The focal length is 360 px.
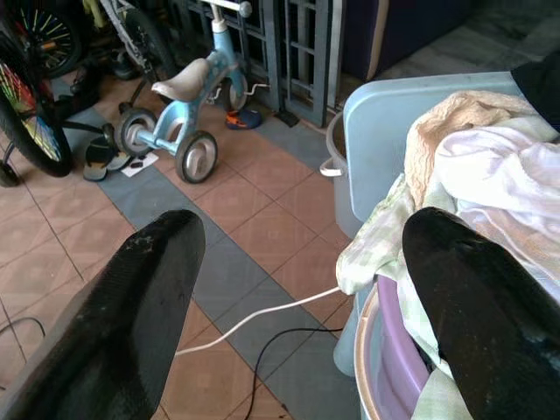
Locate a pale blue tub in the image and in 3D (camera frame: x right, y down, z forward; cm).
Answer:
(395, 123), at (11.5, -8.9, 36.9)

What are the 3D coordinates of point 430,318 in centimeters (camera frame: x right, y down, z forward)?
(3.7, 2.7, 8.9)

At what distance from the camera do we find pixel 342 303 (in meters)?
0.898

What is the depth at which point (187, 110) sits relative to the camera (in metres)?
1.134

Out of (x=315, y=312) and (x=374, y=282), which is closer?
(x=374, y=282)

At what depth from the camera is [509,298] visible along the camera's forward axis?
0.061 meters

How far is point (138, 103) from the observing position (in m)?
1.454

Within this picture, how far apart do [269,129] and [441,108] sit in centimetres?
103.2

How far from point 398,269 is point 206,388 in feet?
2.332

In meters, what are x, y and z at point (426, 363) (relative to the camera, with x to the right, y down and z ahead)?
(0.093, 0.101, 0.233)

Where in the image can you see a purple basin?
(383, 344)

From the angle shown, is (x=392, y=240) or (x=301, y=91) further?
(x=301, y=91)

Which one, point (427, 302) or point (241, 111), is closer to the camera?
point (427, 302)

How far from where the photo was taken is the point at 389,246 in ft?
0.925

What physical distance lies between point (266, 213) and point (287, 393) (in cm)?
49.5

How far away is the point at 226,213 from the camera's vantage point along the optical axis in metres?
1.084

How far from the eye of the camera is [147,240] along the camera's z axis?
0.074 m

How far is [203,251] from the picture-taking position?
107 mm

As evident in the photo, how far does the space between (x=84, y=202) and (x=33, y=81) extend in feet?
1.395
